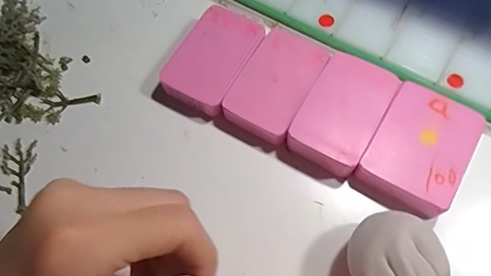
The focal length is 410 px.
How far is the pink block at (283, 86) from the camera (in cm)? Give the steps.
Endpoints: (300, 36), (248, 131)
Real size ≈ 7.1 cm
Size in the image = √((300 - 248)² + (131 - 36)²) = 108 px
Depth = focal length · real size / size in the image = 410 · 7.1 / 108 = 27.0 cm
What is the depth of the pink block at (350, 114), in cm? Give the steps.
Endpoints: (368, 62), (312, 162)
Real size ≈ 7.1 cm
Size in the image = √((368 - 312)² + (162 - 62)²) = 115 px
Depth = focal length · real size / size in the image = 410 · 7.1 / 115 = 25.3 cm
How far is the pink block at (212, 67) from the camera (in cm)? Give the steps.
Endpoints: (236, 13), (183, 102)
Real size ≈ 7.1 cm
Size in the image = √((236 - 183)² + (102 - 13)²) = 104 px
Depth = focal length · real size / size in the image = 410 · 7.1 / 104 = 28.0 cm
